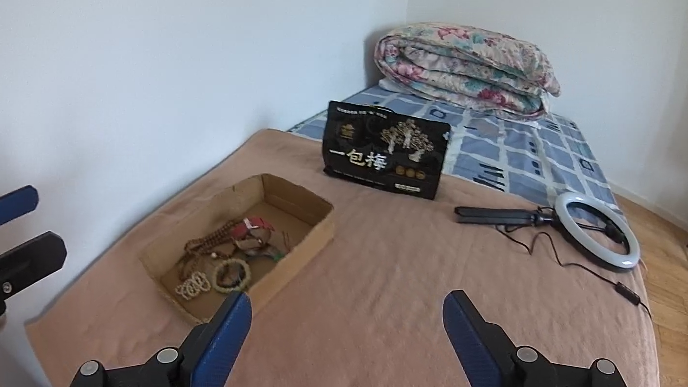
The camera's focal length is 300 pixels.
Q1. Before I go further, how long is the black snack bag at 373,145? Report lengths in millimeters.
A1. 230 millimeters.

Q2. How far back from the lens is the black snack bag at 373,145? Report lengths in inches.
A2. 21.5 inches.

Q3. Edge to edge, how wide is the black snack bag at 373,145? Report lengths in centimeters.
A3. 14.8 centimeters.

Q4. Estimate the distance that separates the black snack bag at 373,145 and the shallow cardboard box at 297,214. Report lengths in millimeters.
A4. 189 millimeters.

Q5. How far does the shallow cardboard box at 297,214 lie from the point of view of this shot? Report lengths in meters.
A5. 0.494 meters.

